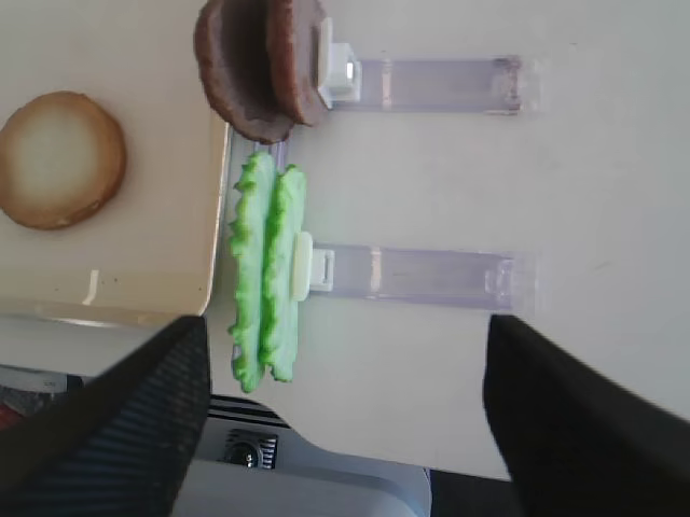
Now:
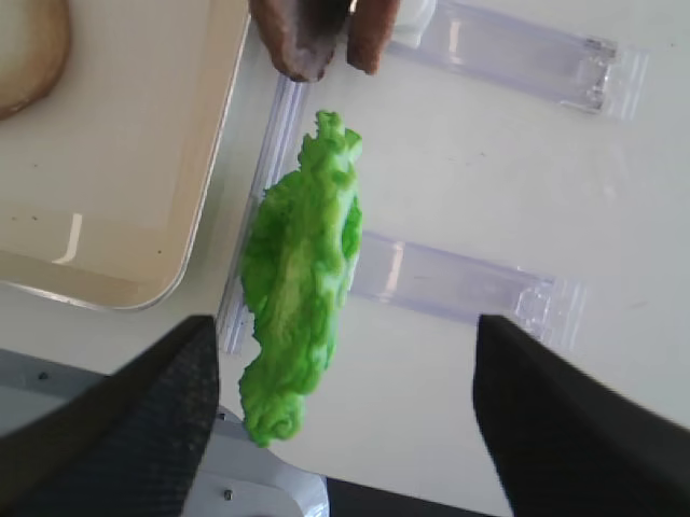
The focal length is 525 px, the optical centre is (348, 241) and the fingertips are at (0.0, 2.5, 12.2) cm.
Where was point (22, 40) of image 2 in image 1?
[91, 162]
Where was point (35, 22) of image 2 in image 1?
[98, 148]
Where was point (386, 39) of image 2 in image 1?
[296, 97]
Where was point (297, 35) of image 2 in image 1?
[244, 111]
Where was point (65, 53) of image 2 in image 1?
[122, 163]
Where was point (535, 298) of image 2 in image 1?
[500, 274]
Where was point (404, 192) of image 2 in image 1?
[371, 208]
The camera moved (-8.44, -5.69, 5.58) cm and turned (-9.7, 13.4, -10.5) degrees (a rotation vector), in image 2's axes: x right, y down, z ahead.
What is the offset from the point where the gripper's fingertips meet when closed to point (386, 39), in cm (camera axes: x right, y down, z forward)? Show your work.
Same point in image 1: (296, 97)
Lens distortion: small
Corrected for the turn = (296, 97) rotated by (9.7, -13.4, 10.5) degrees = (199, -34)
Disparity in x = 199 - 386 = -187 px
Pixels from centre = 199 - 348 = -149 px
Depth = (focal length * move right - pixels from centre * move ahead) / disparity = (525 * (-8.44) - (-149) * 5.58) / (-187) = (-4431 - (-831.42)) / (-187) = -3599.58 / (-187) = 19.2 cm
Right of the camera = (x - centre x) * depth / focal length = (386 - 348) * 19.2 / 525 = 1.4 cm
Down from the camera = (y - centre y) * depth / focal length = (39 - 241) * 19.2 / 525 = -7.4 cm
From the fingertips = (right, down, depth) - fingertips = (1.4, -7.4, 19.2) - (0.0, 2.5, 12.2) = (1.4, -9.9, 7.0) cm
Would closing now pinch that exact spot? no
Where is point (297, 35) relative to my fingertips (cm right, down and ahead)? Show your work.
Same point in image 1: (244, 111)
Lens distortion: small
Corrected for the turn = (244, 111) rotated by (9.7, -13.4, 10.5) degrees = (135, -35)
Disparity in x = 135 - 297 = -162 px
Pixels from centre = 135 - 348 = -213 px
Depth = (focal length * move right - pixels from centre * move ahead) / disparity = (525 * (-8.44) - (-213) * 5.58) / (-162) = (-4431 - (-1188.54)) / (-162) = -3242.46 / (-162) = 20.0 cm
Right of the camera = (x - centre x) * depth / focal length = (297 - 348) * 20.0 / 525 = -1.9 cm
Down from the camera = (y - centre y) * depth / focal length = (35 - 241) * 20.0 / 525 = -7.8 cm
From the fingertips = (right, down, depth) - fingertips = (-1.9, -7.8, 20.0) - (0.0, 2.5, 12.2) = (-1.9, -10.3, 7.8) cm
Would closing now pinch that exact spot? no
